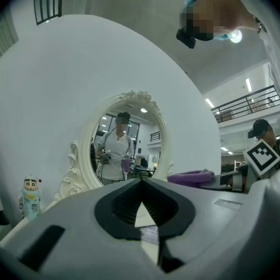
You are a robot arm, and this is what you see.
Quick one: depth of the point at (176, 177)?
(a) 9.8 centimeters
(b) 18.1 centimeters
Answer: (b)
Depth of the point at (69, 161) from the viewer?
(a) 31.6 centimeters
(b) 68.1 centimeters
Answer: (a)
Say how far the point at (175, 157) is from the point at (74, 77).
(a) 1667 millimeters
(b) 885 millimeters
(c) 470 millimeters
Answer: (b)
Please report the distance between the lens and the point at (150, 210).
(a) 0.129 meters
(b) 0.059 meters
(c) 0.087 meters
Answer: (c)
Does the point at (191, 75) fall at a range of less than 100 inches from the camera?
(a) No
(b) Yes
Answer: (a)
